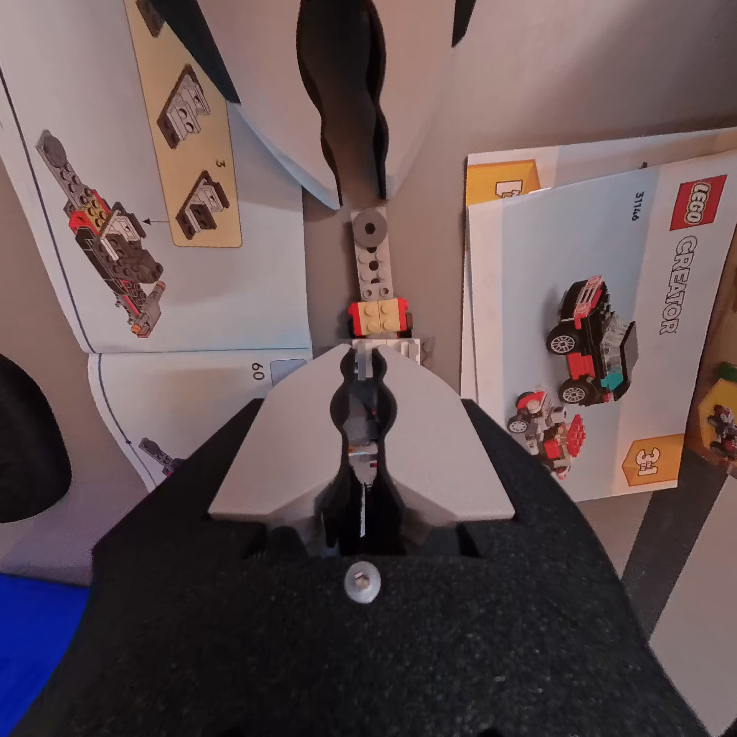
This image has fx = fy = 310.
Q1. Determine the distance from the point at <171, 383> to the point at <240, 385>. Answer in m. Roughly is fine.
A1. Looks like 0.04 m.

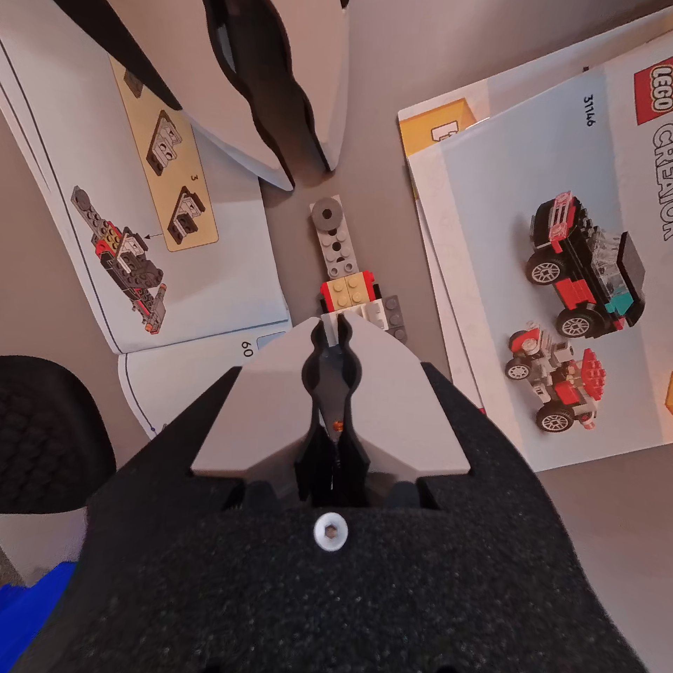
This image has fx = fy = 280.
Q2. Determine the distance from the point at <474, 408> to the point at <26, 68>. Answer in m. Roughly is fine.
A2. Looks like 0.27 m.

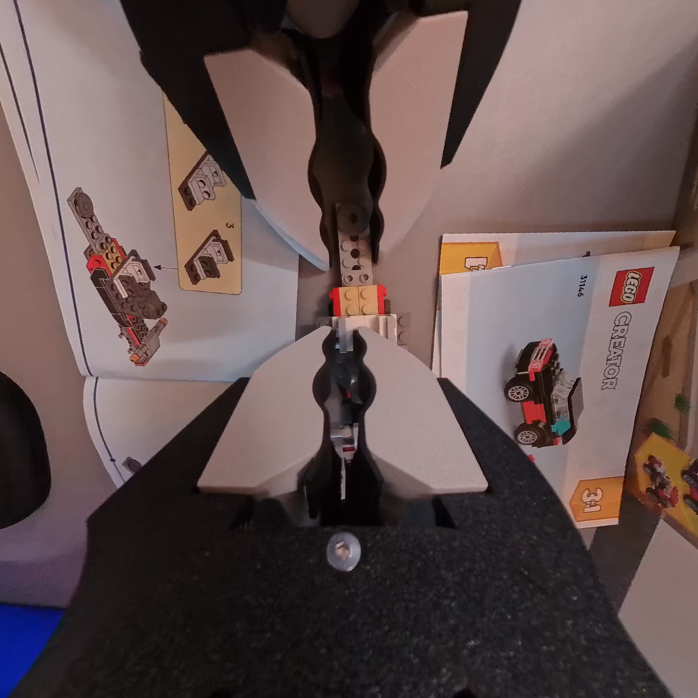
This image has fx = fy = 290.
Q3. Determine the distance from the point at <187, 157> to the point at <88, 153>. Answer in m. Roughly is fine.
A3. Looks like 0.05 m.

